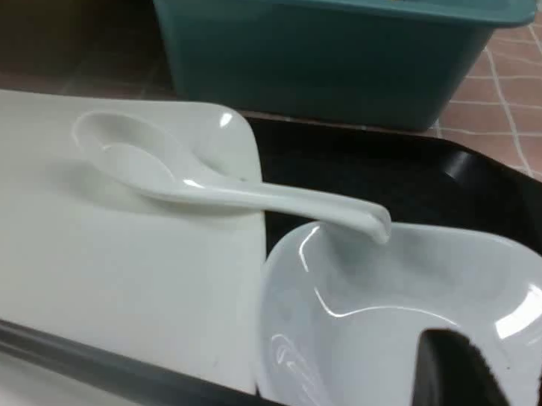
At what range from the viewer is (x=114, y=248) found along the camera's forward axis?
0.324m

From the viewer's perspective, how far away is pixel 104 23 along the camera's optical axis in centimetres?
48.4

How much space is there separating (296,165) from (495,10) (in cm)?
15.0

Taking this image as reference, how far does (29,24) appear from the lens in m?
0.407

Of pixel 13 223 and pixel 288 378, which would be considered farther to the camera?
pixel 13 223

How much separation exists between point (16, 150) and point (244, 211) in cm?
13.4

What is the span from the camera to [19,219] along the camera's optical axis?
13.12 inches

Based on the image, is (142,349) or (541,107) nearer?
(142,349)

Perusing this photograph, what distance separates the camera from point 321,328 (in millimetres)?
299

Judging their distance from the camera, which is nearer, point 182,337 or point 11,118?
point 182,337

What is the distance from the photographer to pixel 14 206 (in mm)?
340

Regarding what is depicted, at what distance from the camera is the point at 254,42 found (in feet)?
1.277

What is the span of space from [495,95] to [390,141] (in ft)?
0.426

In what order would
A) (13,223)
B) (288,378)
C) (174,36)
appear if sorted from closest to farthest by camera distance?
(288,378) < (13,223) < (174,36)

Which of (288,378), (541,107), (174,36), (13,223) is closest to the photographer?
(288,378)

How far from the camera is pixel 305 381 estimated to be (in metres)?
0.275

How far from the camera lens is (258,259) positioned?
32.8 centimetres

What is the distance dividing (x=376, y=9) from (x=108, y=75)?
0.192 metres

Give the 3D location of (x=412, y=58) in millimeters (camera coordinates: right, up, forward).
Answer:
(81, 83, 389)

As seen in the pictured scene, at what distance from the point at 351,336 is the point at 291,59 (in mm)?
177

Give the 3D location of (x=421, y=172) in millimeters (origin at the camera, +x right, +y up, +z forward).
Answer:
(89, 18, 402)

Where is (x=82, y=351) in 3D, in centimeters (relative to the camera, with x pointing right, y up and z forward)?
(-7.4, -5.8, 26.5)

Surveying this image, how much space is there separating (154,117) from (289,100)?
9.3 centimetres
